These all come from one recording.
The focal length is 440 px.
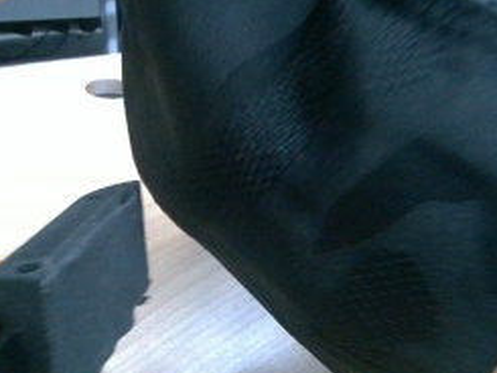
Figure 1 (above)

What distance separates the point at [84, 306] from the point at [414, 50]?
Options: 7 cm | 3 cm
7 cm
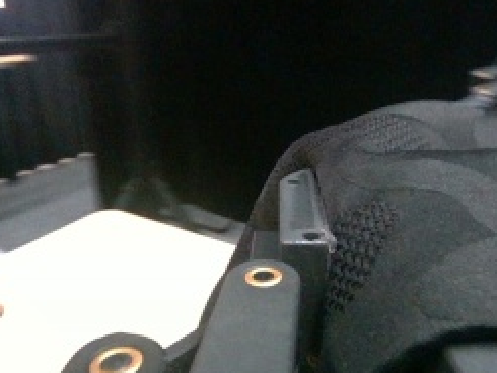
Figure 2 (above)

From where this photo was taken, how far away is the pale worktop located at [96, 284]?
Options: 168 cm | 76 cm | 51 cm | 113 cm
51 cm
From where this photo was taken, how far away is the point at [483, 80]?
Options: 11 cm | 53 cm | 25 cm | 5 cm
25 cm
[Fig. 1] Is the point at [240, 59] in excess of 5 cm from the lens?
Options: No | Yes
Yes
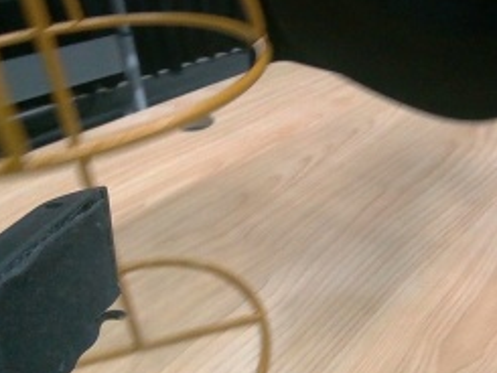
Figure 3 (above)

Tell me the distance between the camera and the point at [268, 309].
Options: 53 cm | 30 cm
30 cm
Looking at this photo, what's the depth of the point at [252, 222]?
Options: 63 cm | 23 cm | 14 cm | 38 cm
38 cm
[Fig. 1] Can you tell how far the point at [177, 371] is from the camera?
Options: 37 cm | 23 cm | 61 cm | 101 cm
23 cm
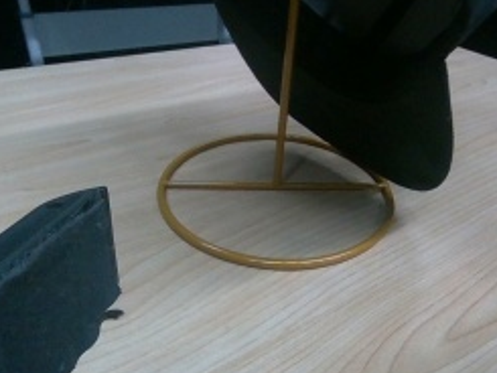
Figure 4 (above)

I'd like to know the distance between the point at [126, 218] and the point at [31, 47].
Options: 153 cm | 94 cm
153 cm
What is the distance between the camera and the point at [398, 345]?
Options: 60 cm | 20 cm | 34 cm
20 cm
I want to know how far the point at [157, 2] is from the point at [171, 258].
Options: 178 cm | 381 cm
178 cm
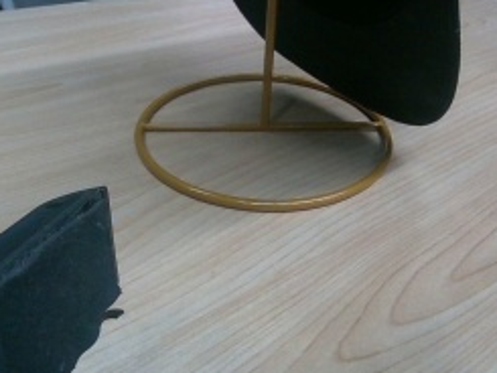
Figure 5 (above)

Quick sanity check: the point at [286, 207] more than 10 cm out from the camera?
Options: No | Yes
Yes
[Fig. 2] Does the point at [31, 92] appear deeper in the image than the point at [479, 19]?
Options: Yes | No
Yes
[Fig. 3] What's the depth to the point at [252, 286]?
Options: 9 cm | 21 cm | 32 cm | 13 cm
32 cm
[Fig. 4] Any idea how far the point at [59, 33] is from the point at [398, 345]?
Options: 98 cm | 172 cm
172 cm
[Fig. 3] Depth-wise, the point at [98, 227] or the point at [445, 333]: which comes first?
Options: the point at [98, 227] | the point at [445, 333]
the point at [98, 227]
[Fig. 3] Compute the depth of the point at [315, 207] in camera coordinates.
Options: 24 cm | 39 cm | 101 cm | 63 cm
39 cm
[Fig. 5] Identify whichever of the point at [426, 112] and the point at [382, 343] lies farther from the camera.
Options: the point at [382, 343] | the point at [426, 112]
the point at [426, 112]
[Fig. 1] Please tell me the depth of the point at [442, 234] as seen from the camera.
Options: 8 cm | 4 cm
8 cm
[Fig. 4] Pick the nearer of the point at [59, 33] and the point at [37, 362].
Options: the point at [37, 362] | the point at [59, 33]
the point at [37, 362]
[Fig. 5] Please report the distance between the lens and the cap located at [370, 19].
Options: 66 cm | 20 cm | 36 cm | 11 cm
20 cm
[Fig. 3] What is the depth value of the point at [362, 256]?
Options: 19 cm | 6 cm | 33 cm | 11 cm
33 cm
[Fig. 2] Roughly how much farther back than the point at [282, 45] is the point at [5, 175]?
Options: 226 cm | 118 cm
118 cm
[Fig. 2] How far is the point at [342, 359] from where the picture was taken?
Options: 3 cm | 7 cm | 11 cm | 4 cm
7 cm
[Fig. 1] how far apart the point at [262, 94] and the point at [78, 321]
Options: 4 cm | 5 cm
5 cm
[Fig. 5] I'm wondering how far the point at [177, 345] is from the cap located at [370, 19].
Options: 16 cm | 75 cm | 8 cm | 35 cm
16 cm
